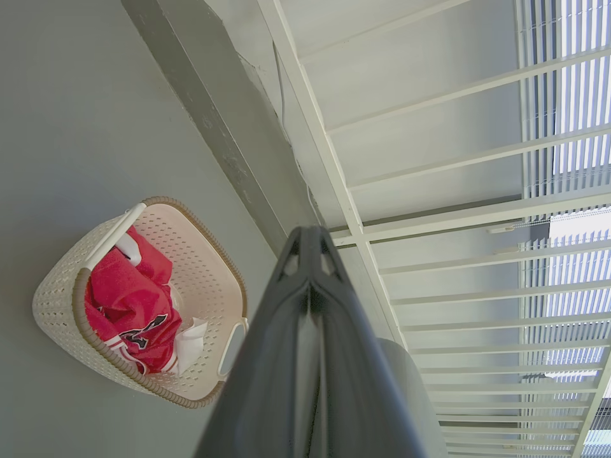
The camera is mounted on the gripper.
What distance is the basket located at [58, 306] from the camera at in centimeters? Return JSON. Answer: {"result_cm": 34.2}
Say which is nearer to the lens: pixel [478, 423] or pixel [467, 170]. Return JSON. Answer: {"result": "pixel [467, 170]"}
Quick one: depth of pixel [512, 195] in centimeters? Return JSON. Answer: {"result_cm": 104.9}
